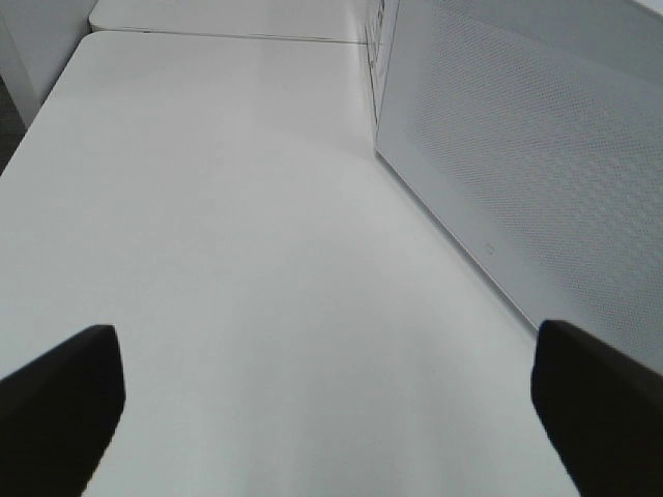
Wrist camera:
camera range gap the door at column 540, row 175 over the surface at column 653, row 414	28 centimetres
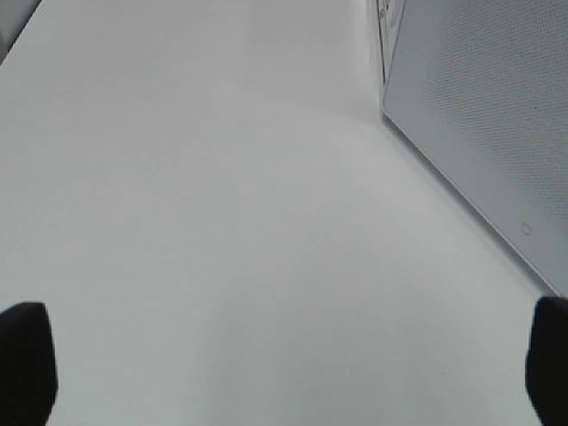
camera range gap the surface at column 224, row 138 over the surface at column 344, row 424	15 centimetres
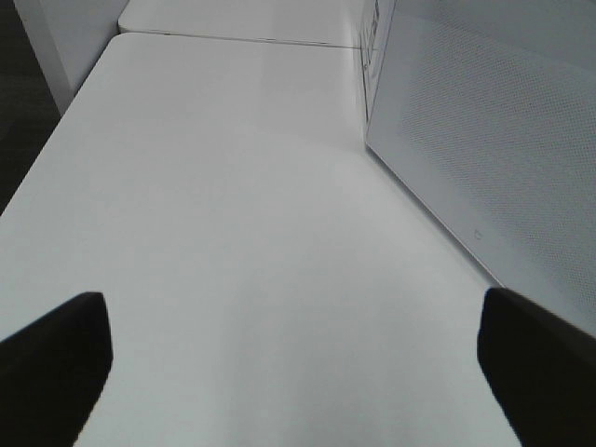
camera range gap the table at column 233, row 187 over the surface at column 42, row 378	37 centimetres
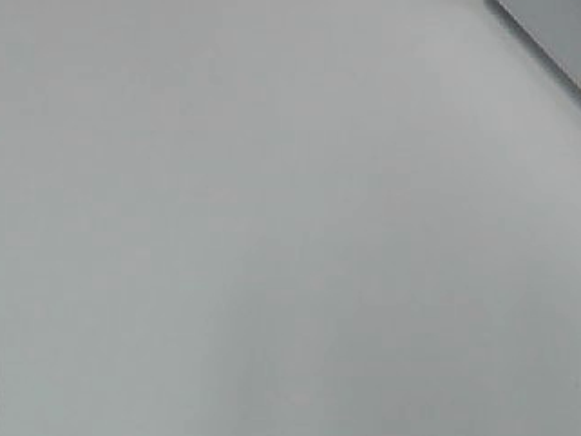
camera range gap the surface at column 239, row 37 over the surface at column 113, row 248	8 centimetres
